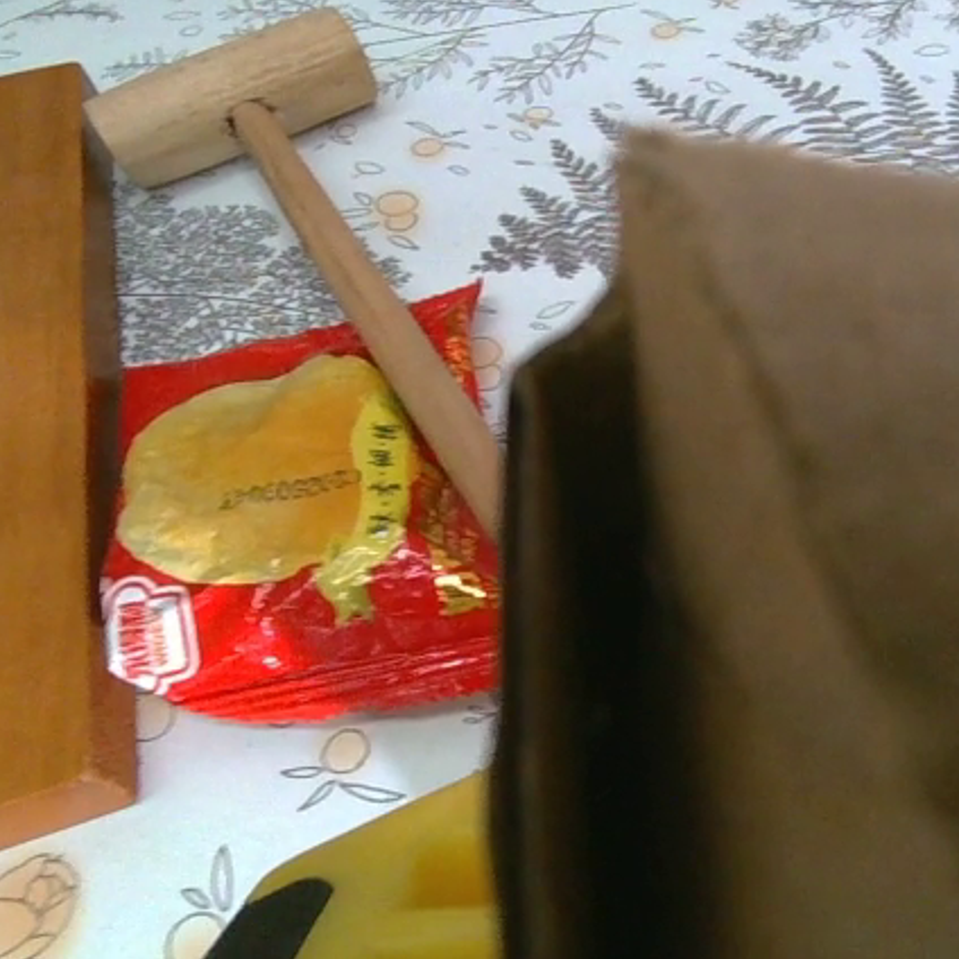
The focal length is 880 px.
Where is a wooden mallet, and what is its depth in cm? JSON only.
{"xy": [236, 100], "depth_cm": 23.4}
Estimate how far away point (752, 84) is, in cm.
26.5
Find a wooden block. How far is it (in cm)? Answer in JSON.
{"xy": [5, 713], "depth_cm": 14.8}
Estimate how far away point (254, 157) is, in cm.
22.8
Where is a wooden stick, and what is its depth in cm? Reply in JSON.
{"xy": [437, 405], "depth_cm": 17.4}
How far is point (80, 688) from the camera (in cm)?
15.0
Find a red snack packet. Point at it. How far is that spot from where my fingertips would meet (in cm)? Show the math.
Where the fingertips would meet: pixel (630, 776), depth ~ 9.4 cm
Red snack packet: pixel (301, 571), depth ~ 15.3 cm
Ahead = object depth - fingertip depth = 15.3 - 9.4 = 5.9 cm
Right of the fingertips ~ -5.6 cm
Down from the fingertips ~ -1.4 cm
Total distance = sqrt(ahead**2 + right**2 + down**2) = sqrt(5.9**2 + (-5.6)**2 + (-1.4)**2) = 8.3 cm
